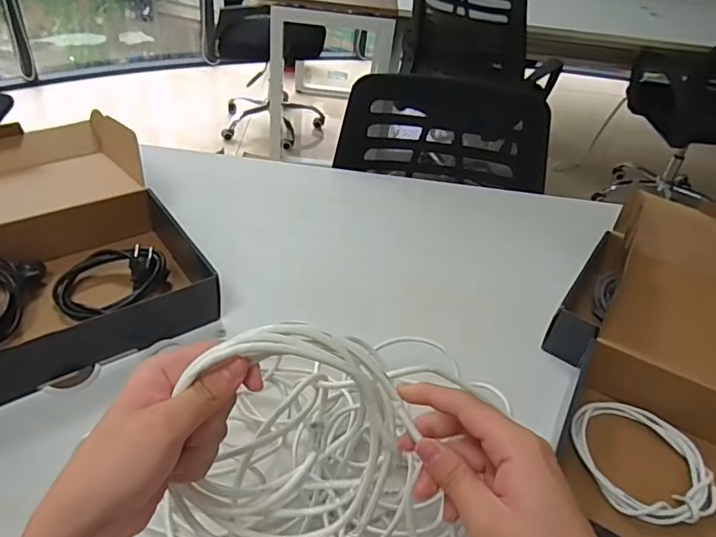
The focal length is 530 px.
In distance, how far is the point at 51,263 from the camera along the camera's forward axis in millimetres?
729

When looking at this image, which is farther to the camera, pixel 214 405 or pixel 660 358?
pixel 660 358

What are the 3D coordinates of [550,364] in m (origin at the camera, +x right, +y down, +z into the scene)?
(0.256, 0.128, 0.721)

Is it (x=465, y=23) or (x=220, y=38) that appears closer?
(x=465, y=23)

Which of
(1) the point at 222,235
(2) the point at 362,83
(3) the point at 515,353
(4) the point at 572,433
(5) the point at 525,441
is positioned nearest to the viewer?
(5) the point at 525,441

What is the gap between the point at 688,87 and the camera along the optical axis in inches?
82.37

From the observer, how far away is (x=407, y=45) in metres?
2.03

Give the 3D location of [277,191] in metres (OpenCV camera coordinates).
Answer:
(-0.154, -0.146, 1.004)

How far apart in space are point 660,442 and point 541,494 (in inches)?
17.10

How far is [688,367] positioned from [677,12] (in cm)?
228.0

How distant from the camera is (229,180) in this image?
98.4cm

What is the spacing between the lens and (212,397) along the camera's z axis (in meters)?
0.29

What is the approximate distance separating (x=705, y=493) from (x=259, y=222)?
73.2cm

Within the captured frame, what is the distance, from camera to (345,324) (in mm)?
747

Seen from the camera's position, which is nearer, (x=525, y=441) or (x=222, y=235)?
(x=525, y=441)

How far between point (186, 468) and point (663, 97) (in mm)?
2505

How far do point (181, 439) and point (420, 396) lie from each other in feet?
0.46

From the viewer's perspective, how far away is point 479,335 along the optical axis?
2.592 feet

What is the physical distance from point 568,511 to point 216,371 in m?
0.20

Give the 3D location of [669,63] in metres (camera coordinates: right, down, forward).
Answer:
(1.249, -0.826, 2.177)

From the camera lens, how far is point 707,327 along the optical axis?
698mm

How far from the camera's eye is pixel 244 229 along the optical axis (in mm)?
926

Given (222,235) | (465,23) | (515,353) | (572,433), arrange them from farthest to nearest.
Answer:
(465,23), (222,235), (515,353), (572,433)
